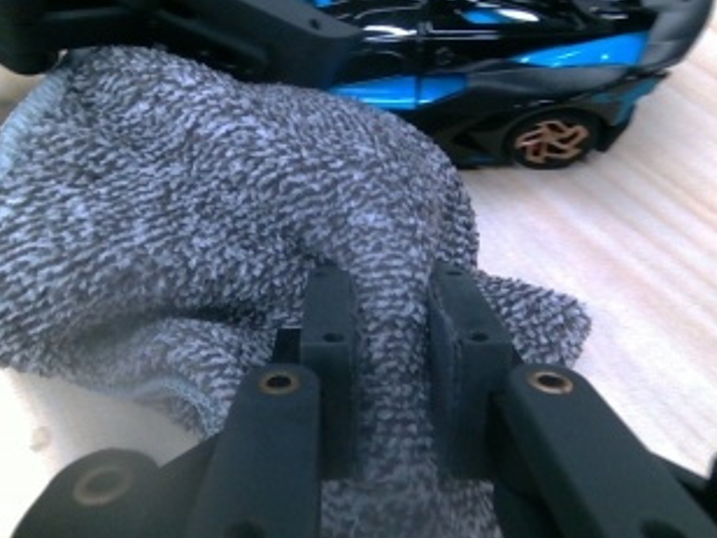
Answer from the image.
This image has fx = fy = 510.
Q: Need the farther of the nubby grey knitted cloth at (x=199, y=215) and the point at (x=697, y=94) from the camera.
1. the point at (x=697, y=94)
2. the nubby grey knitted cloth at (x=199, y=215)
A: 1
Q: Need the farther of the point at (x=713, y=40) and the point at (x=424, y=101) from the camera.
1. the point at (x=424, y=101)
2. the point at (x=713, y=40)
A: 2
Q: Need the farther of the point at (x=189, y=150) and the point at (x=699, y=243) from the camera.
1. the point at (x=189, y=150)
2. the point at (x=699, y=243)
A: 2
